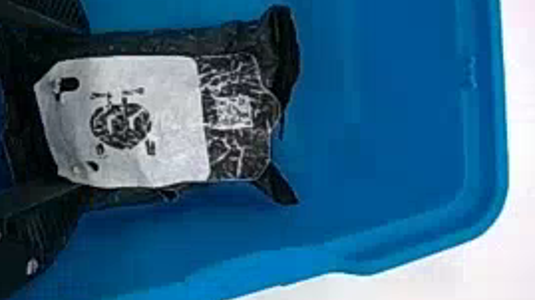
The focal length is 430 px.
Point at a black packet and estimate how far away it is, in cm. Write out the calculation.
Pixel: (243, 52)
Edges: (141, 33), (154, 201)
Span in pixels = √((154 − 141)² + (201 − 33)²) = 169 px
Physical span ≈ 7.3 cm
Distance from the camera = focal length × physical span ÷ span in pixels = 430 × 7.3 ÷ 169 = 18.6 cm
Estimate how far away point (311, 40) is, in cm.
23.0
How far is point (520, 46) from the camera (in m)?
0.276
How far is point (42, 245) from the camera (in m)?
0.142
